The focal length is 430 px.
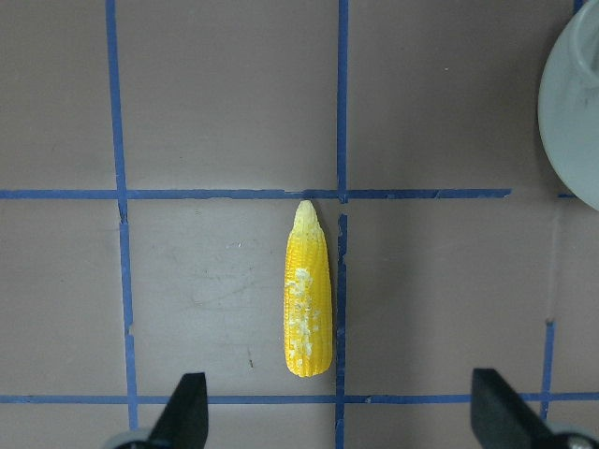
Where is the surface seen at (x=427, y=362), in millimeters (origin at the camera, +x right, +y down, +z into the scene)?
(144, 157, 499)

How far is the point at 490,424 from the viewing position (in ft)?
0.43

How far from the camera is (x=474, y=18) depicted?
44.8cm

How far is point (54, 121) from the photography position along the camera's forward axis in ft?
1.50

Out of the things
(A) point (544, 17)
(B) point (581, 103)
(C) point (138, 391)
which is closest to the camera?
(B) point (581, 103)

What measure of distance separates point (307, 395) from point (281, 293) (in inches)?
4.94

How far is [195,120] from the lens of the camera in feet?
1.51

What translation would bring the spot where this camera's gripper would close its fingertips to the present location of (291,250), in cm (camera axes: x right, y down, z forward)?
(-2.3, -3.2, 29.4)

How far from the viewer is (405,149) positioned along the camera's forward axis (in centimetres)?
46.6

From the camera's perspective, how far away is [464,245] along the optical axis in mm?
481

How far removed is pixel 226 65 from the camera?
1.484ft

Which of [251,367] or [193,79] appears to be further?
[251,367]

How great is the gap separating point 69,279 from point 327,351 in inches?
11.59

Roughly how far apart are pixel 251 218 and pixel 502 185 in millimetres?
276

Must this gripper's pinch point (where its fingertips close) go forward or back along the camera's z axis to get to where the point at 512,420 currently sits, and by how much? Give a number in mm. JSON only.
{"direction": "back", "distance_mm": 44}

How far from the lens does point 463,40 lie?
0.45 metres

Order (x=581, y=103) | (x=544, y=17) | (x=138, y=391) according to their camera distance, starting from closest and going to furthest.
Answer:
(x=581, y=103), (x=544, y=17), (x=138, y=391)

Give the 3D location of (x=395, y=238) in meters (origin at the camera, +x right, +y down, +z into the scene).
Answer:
(0.103, 0.013, 0.479)

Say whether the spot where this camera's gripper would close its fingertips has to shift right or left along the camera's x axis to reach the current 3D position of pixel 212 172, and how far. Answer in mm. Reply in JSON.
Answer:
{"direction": "left", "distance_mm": 108}

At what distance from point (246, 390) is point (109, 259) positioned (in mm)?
215

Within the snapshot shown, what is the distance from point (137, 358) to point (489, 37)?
1.702 ft

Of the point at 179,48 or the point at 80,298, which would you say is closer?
the point at 179,48

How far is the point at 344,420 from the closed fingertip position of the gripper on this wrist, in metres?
0.39

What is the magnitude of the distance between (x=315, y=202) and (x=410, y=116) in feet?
0.45

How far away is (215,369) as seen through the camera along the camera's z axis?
19.60 inches

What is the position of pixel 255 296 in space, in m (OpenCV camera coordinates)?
(-0.053, 0.078, 0.487)

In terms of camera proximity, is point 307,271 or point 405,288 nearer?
point 307,271
